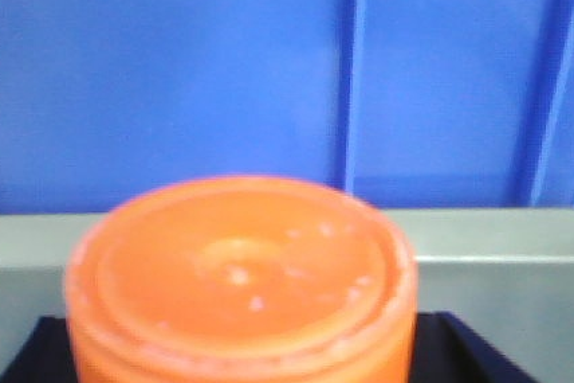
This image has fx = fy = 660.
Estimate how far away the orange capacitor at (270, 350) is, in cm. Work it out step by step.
True size ≈ 3.8 cm
Endpoints: (73, 350), (411, 350)
Apparent size = 411 − 73 = 338 px
Distance = focal length × true size ÷ apparent size = 660 × 3.8 ÷ 338 = 7.4 cm
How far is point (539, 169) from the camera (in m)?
0.236
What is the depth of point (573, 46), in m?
0.217
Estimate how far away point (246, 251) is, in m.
0.084
